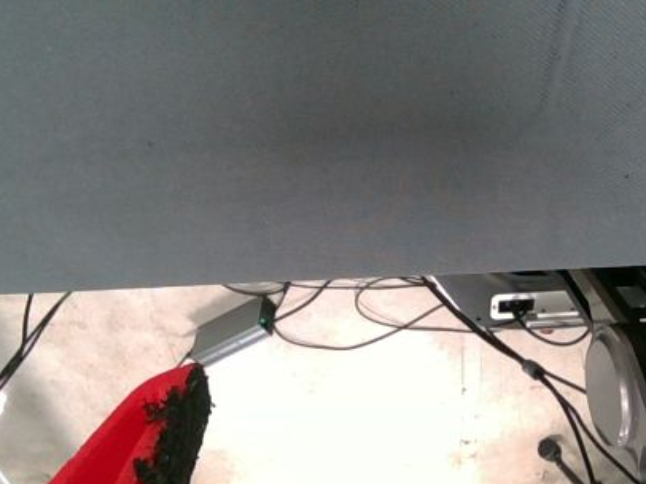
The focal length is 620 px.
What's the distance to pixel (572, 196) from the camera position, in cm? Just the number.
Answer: 20.6
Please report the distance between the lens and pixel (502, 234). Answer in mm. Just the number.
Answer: 217
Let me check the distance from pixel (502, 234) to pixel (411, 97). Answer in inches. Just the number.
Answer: 2.5
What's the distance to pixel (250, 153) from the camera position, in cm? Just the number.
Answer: 20.1
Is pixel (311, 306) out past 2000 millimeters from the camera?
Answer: no
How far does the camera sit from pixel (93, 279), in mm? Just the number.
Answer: 237
